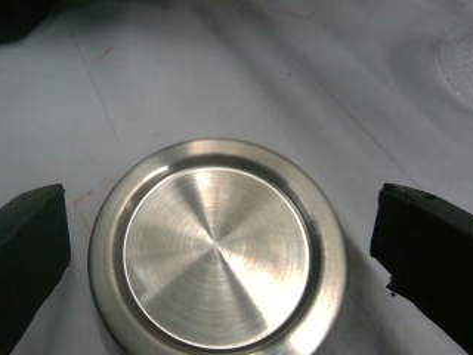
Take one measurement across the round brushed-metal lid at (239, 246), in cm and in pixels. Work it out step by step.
True size: about 7.1 cm
Endpoints: (90, 246), (343, 246)
Size in the image = 343 - 90 = 253 px
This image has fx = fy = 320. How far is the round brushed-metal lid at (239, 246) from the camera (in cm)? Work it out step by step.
Depth = focal length * true size / size in the image = 320 * 7.1 / 253 = 9.0 cm
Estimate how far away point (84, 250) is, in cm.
10.9
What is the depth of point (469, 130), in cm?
12.6
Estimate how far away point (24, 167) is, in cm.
12.7
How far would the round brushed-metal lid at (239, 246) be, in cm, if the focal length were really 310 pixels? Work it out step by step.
Depth = focal length * true size / size in the image = 310 * 7.1 / 253 = 8.7 cm
